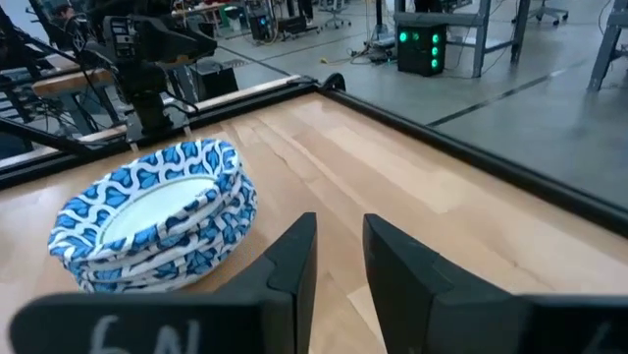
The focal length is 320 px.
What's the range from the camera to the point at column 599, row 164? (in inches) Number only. 71.6
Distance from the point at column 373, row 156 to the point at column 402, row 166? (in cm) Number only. 5.3
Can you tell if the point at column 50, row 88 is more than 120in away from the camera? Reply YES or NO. NO
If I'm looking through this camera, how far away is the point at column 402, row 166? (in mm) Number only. 447
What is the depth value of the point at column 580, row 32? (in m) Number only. 4.030
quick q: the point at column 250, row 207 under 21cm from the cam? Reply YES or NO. NO
